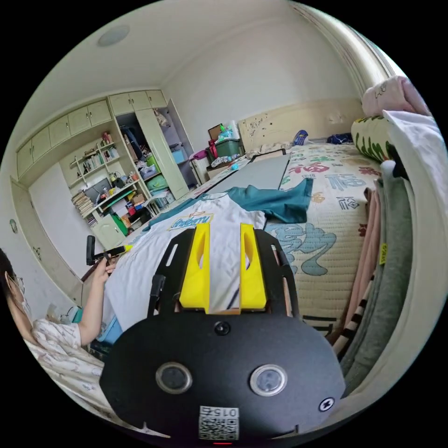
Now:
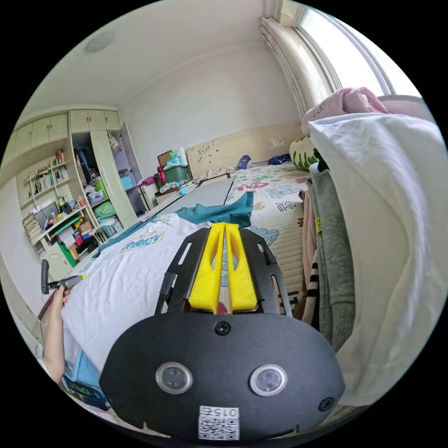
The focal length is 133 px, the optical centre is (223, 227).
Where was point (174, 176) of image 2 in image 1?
[226, 150]
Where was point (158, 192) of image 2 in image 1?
[209, 166]
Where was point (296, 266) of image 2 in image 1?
[345, 288]
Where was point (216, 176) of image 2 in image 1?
[271, 152]
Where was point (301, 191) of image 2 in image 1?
[367, 189]
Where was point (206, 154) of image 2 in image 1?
[259, 127]
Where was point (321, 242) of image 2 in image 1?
[379, 281]
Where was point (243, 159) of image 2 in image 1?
[300, 134]
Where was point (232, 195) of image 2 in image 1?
[288, 177]
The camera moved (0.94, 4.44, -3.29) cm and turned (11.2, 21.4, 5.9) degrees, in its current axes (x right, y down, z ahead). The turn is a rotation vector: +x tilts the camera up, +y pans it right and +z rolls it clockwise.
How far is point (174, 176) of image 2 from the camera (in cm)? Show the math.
Match in image 1: (226, 150)
Lens distortion: too large to triangulate
Depth ~ 240.2 cm
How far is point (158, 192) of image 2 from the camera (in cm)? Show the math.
Match in image 1: (209, 166)
Lens distortion: too large to triangulate
Depth ~ 242.0 cm
